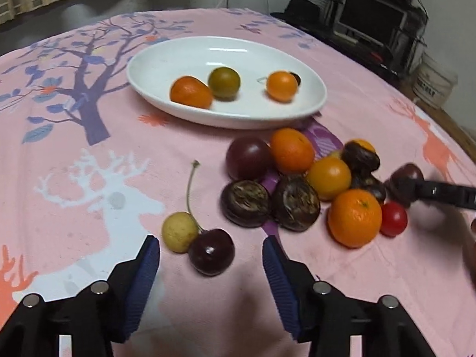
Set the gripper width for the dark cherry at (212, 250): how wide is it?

0.029 m

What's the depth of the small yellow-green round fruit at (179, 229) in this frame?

0.149 m

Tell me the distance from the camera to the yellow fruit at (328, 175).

0.177 m

